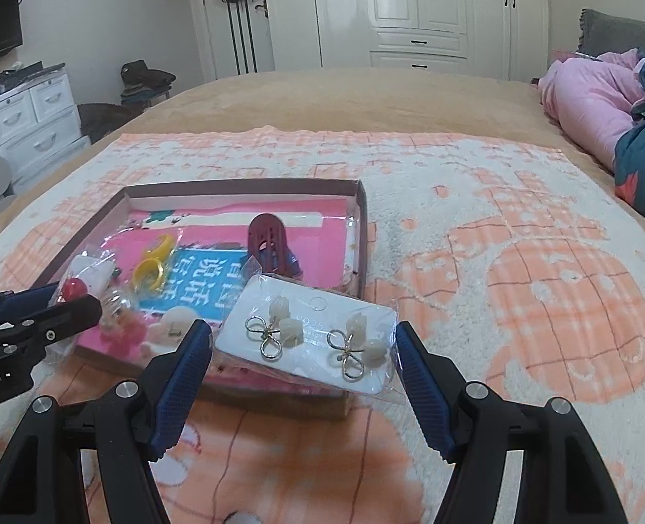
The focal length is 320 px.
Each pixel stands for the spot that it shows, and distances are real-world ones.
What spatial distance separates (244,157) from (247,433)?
410 mm

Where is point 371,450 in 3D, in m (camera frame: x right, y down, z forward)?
(0.029, 0.107, 0.155)

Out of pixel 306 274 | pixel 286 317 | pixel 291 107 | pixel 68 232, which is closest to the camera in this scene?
pixel 286 317

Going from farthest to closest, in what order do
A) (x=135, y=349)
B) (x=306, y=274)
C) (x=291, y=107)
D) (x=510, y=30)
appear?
(x=510, y=30) > (x=291, y=107) > (x=306, y=274) > (x=135, y=349)

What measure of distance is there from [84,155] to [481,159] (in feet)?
3.069

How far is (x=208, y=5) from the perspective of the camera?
2.276m

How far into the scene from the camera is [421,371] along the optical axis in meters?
0.086

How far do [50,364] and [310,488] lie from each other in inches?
9.28

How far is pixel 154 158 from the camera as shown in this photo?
20.34 inches

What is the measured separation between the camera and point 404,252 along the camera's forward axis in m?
0.275

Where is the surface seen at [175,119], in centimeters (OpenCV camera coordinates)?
(-40.9, -39.9, 75.5)

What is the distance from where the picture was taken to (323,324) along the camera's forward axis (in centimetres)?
11.6

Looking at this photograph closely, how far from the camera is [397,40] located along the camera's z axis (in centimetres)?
198.6

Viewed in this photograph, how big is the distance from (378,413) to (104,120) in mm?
1856

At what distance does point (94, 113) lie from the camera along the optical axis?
49.46 inches

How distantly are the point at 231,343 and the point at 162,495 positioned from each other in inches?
4.78

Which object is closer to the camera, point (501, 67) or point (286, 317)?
point (286, 317)

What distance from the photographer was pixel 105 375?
7.44 inches

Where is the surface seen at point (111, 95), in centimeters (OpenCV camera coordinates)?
(-153.1, -121.0, 170.0)

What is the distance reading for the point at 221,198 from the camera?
343 mm

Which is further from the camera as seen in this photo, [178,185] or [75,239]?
[178,185]

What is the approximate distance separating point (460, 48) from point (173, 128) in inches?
92.78

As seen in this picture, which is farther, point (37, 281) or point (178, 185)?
point (178, 185)
